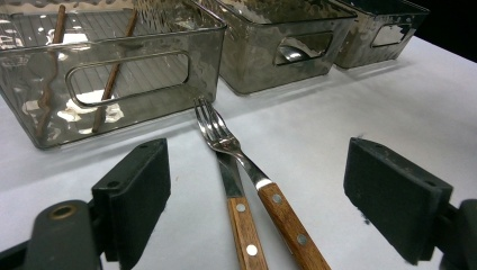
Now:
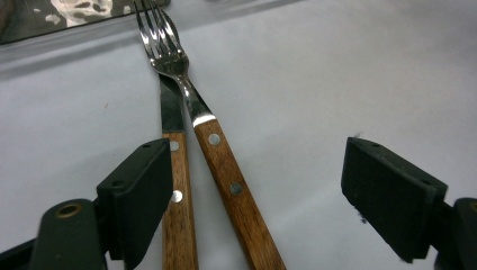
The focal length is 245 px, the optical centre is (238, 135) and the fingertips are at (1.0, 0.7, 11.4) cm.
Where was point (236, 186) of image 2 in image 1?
[302, 237]
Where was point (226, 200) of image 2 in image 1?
[296, 250]
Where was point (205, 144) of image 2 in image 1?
[270, 203]
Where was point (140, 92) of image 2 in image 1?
[202, 167]
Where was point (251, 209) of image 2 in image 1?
[318, 258]
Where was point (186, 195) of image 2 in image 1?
[259, 248]
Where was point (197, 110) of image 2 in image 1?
[257, 176]
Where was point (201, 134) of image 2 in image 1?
[266, 194]
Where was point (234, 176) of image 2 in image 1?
[298, 228]
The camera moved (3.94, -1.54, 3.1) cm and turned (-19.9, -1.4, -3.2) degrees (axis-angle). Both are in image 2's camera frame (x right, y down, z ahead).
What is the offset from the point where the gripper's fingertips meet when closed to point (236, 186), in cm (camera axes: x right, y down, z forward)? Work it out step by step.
Same point in image 1: (302, 237)
Lens distortion: small
Corrected for the turn = (302, 237) rotated by (19.9, 1.4, 3.2) degrees = (300, 150)
Parallax in x = 300 - 236 = 64 px
Pixels from centre = 300 - 238 = 62 px
Depth = (focal length · move right - pixels from centre · move ahead) / parallax = (245 · 3.94 - 62 · 3.1) / 64 = (965.3 - 192.2) / 64 = 773.1 / 64 = 12.1 cm
Right of the camera = (x - centre x) · depth / focal length = (236 - 238) · 12.1 / 245 = -0.1 cm
Down from the camera = (y - centre y) · depth / focal length = (186 - 135) · 12.1 / 245 = 2.5 cm
Offset = (right, down, depth) - fingertips = (-0.1, 2.5, 12.1) - (1.0, 0.7, 11.4) = (-1.1, 1.8, 0.7) cm
Between the fingers? no
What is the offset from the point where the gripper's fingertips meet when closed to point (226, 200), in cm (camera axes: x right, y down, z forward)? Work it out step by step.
Same point in image 1: (296, 250)
Lens distortion: small
Corrected for the turn = (296, 250) rotated by (19.9, 1.4, 3.2) degrees = (293, 161)
Parallax in x = 293 - 226 = 67 px
Pixels from centre = 293 - 238 = 55 px
Depth = (focal length · move right - pixels from centre · move ahead) / parallax = (245 · 3.94 - 55 · 3.1) / 67 = (965.3 - 170.5) / 67 = 794.8 / 67 = 11.9 cm
Right of the camera = (x - centre x) · depth / focal length = (226 - 238) · 11.9 / 245 = -0.6 cm
Down from the camera = (y - centre y) · depth / focal length = (200 - 135) · 11.9 / 245 = 3.2 cm
Offset = (right, down, depth) - fingertips = (-0.6, 3.2, 11.9) - (1.0, 0.7, 11.4) = (-1.6, 2.5, 0.5) cm
Between the fingers? no
